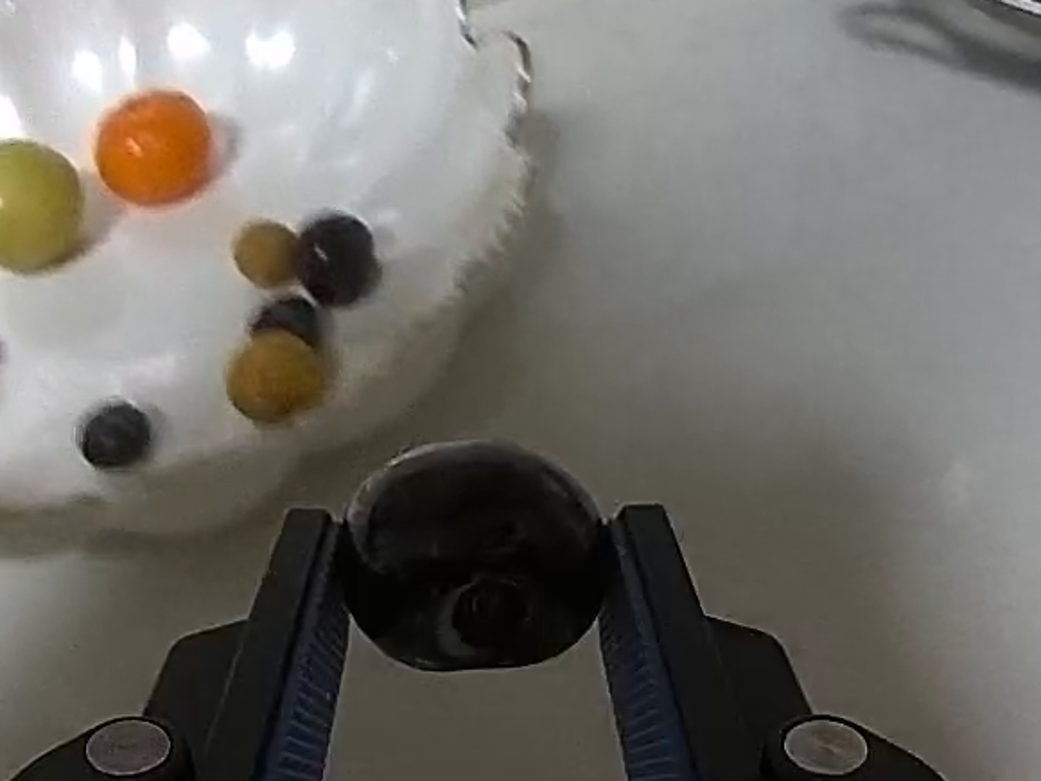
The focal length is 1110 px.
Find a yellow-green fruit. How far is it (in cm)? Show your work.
Position in the image: (22, 209)
Opposite edges: (18, 140), (18, 272)
Size in pixels = 272 - 140 = 132 px
Actual size ≈ 4.6 cm
Depth = focal length × actual size / size in pixels = 1110 × 4.6 / 132 = 38.7 cm
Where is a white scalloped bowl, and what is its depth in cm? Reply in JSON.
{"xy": [350, 96], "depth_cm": 41.4}
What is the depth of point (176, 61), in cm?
44.1
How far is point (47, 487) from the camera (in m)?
0.310
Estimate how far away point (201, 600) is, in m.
0.287
